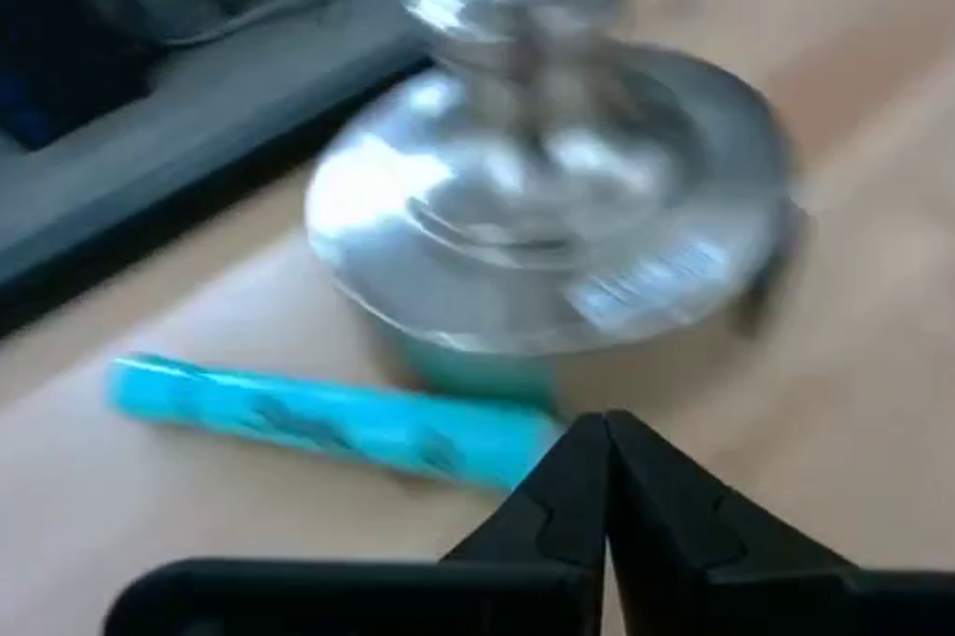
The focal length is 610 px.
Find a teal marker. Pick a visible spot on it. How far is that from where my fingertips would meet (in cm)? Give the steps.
Where the fingertips would meet: pixel (588, 433), depth ~ 11.0 cm
Teal marker: pixel (474, 442), depth ~ 13.4 cm
Forward = object depth - fingertip depth = 13.4 - 11.0 = 2.4 cm
Right of the fingertips ~ -2.3 cm
Down from the fingertips ~ 0.6 cm
Distance = sqrt(forward**2 + right**2 + down**2) = sqrt(2.4**2 + (-2.3)**2 + 0.6**2) = 3.4 cm
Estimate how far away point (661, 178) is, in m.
0.144
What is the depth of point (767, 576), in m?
0.042
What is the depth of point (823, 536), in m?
0.124
